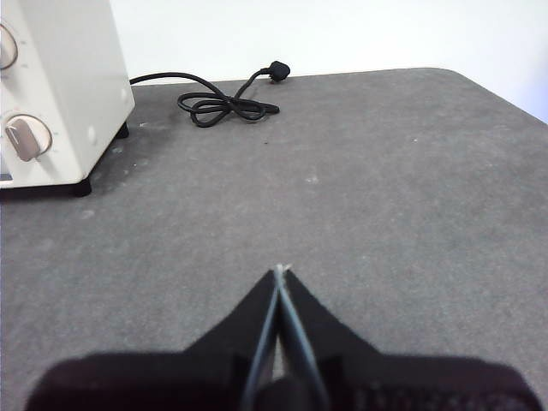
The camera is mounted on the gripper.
please estimate depth for the surface at (438,110) -> 56.6 centimeters
Of the surface at (103,291) and the surface at (71,185), which is a longer way from the camera? -> the surface at (71,185)
Depth-wise, the surface at (294,211) or the surface at (251,372): which comes first? -> the surface at (251,372)
Give the depth of the surface at (390,189) relative to the camera. -> 39.2 centimeters
